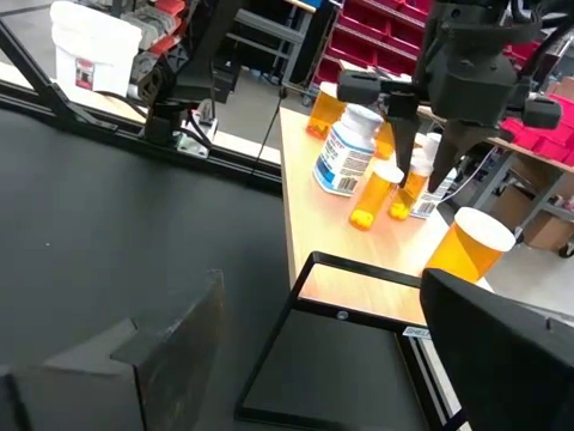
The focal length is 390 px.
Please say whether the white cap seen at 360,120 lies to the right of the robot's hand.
yes
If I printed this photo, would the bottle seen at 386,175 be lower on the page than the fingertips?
No.
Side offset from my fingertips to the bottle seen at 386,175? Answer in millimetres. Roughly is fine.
To line the gripper up with the bottle seen at 386,175, it needs to move 77 mm right.
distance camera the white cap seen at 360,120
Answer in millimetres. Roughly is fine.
Along the camera's viewing axis, the white cap seen at 360,120 is 375 mm out.
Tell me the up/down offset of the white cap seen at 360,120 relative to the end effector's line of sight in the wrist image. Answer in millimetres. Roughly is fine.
Viewed through the wrist-mounted camera, the white cap seen at 360,120 is displaced vertically from the gripper's boresight by 12 mm up.
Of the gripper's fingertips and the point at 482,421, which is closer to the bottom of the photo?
The point at 482,421 is nearer the bottom of the photo than the gripper's fingertips.
